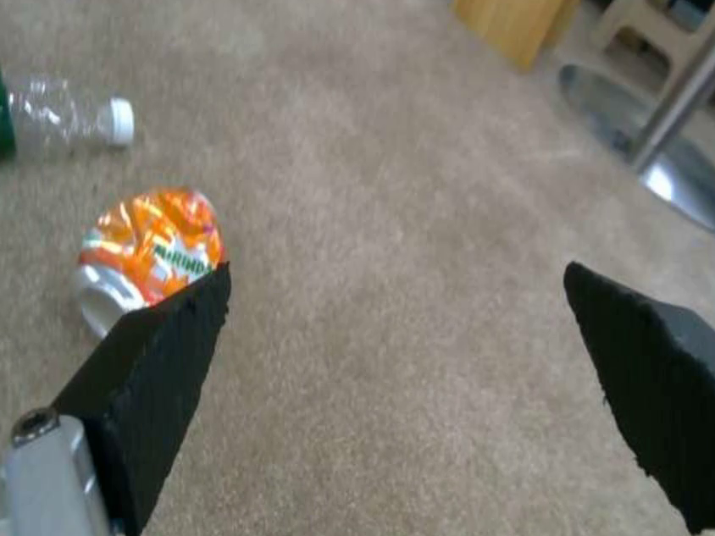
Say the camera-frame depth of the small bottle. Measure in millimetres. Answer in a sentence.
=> I'd say 365 millimeters.
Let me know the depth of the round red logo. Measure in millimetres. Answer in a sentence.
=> I don't see a round red logo.
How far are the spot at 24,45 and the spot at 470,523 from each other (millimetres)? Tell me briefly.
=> 577 millimeters
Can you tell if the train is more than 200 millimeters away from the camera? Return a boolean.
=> I can't find the train in this picture.
